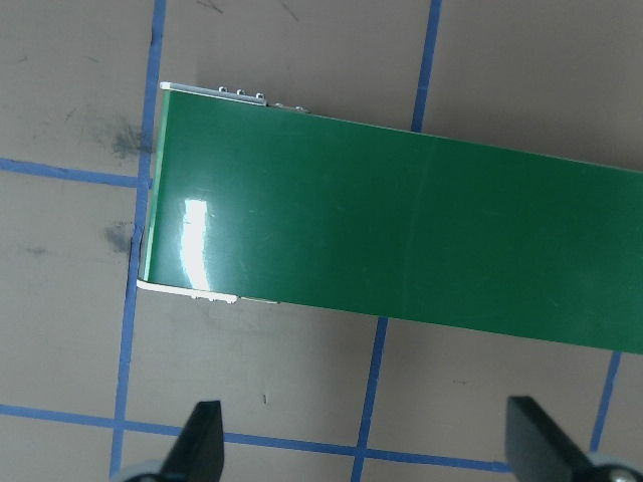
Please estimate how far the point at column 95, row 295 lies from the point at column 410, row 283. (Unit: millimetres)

292

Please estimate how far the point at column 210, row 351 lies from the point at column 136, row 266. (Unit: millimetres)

107

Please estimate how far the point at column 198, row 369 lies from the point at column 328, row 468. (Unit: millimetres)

166

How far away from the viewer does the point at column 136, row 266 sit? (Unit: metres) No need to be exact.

0.44

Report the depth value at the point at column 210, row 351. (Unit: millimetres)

449

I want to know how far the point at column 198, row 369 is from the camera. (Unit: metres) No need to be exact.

0.45

